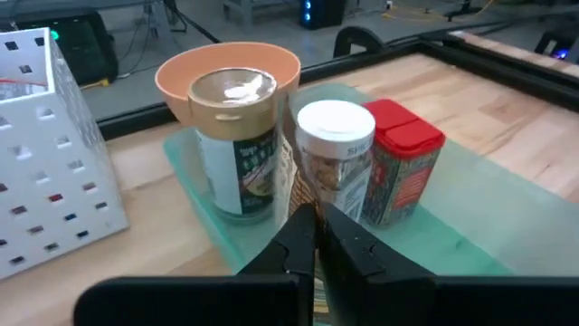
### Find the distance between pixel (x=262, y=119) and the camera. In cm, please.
About 18.1 centimetres.

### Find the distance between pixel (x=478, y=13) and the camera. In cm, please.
About 391.2 centimetres.

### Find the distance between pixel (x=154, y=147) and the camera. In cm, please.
About 32.5 centimetres.

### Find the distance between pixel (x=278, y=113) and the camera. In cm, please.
About 19.4 centimetres.

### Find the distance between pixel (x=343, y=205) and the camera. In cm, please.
About 18.1 centimetres.

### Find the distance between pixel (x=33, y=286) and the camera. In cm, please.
About 20.3 centimetres.

